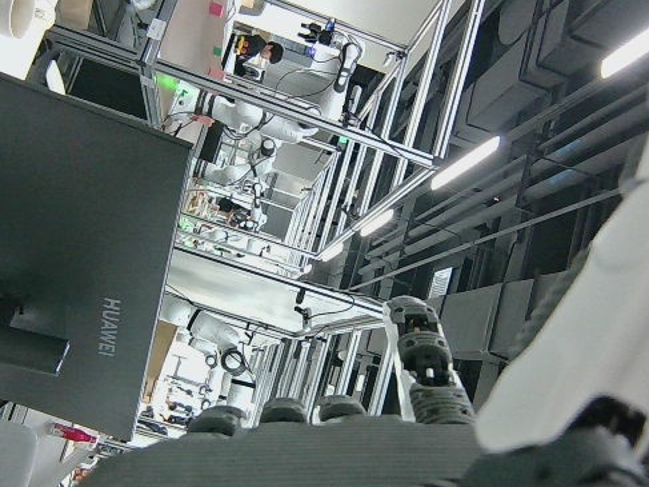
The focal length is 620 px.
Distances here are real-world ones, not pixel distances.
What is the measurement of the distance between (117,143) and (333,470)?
19.40 inches

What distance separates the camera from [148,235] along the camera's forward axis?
58.9cm

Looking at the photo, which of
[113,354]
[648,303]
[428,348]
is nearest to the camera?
[648,303]

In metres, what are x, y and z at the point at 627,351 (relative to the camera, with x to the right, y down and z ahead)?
(0.036, 0.013, 0.074)

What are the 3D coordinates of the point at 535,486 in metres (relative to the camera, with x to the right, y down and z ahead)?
(0.025, 0.029, 0.073)

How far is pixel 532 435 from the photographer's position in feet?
0.249

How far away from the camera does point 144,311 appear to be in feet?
2.161

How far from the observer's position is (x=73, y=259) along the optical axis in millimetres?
617

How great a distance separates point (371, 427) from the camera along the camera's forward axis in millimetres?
100

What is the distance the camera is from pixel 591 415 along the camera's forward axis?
7.3 centimetres

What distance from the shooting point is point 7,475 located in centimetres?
162.3

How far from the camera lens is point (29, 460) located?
1.674 metres

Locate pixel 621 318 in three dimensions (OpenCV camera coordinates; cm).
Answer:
(3.6, 0.9, 7.5)

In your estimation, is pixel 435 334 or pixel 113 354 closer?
pixel 435 334

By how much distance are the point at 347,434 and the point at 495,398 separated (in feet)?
0.086

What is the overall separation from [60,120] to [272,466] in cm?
50.8

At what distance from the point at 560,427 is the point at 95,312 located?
0.656 m

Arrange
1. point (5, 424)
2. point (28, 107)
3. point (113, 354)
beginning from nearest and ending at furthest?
point (28, 107), point (113, 354), point (5, 424)

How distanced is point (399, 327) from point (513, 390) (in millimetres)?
126

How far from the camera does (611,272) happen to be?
0.259ft

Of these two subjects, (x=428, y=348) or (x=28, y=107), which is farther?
(x=28, y=107)

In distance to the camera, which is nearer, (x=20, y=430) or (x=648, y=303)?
(x=648, y=303)
